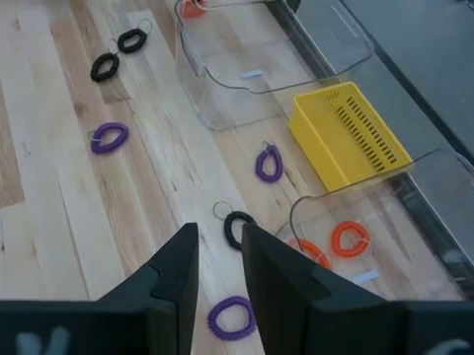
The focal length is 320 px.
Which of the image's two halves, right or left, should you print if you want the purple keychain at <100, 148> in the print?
left
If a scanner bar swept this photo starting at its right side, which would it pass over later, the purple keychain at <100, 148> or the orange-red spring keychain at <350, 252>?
the purple keychain
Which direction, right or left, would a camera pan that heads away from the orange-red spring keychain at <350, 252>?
left
